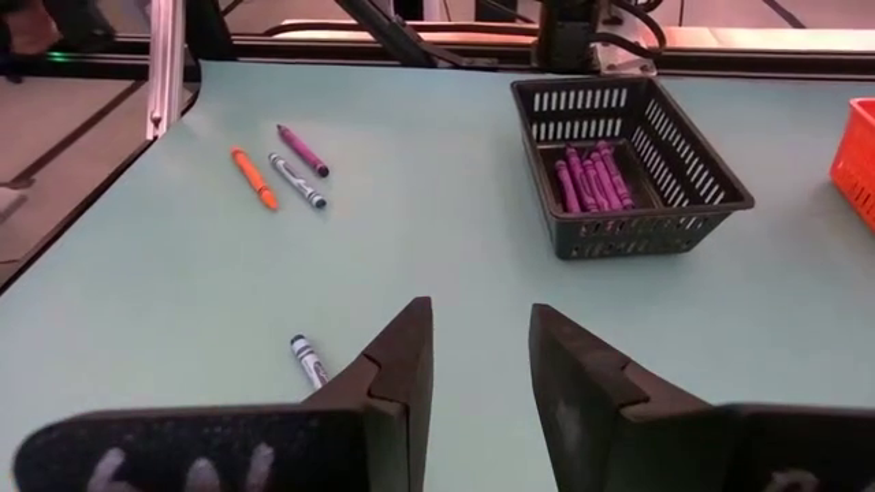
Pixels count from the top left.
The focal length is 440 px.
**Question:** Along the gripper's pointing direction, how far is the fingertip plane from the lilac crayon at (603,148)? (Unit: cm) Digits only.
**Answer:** 26.1

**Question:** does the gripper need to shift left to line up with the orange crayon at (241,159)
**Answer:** Yep

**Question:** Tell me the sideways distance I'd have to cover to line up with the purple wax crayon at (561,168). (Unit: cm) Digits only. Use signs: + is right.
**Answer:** 7.8

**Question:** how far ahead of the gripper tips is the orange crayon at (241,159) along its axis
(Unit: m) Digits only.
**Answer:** 0.261

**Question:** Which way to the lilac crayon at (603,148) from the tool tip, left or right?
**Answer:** right

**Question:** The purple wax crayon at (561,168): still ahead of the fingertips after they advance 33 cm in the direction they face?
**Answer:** Nope

